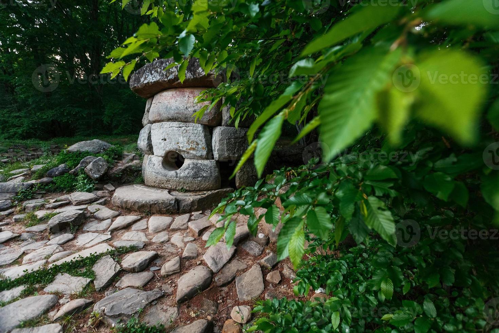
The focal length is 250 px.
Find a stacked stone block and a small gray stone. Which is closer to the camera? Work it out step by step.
Stacked stone block: at (182, 133), depth ≈ 449.8 cm
Small gray stone: at (135, 279), depth ≈ 272.3 cm
Compare the depths: 272.3 < 449.8
Closer to the camera: small gray stone
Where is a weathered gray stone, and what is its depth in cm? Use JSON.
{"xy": [169, 77], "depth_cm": 433.5}
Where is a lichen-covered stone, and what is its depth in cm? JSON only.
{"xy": [182, 107], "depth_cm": 445.3}
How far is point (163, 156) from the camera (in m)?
4.688
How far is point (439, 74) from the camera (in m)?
0.969
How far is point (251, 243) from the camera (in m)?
3.197
